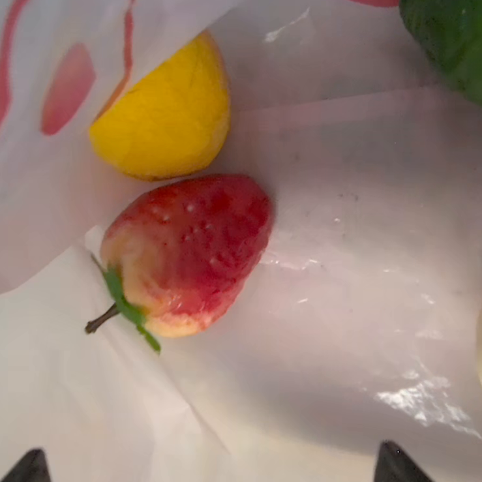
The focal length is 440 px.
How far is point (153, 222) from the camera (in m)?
0.17
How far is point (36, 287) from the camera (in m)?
0.26
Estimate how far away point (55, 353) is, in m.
0.25
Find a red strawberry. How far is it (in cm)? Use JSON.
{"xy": [184, 243], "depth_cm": 17.1}
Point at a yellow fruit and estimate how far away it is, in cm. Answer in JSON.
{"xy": [158, 135], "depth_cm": 16.5}
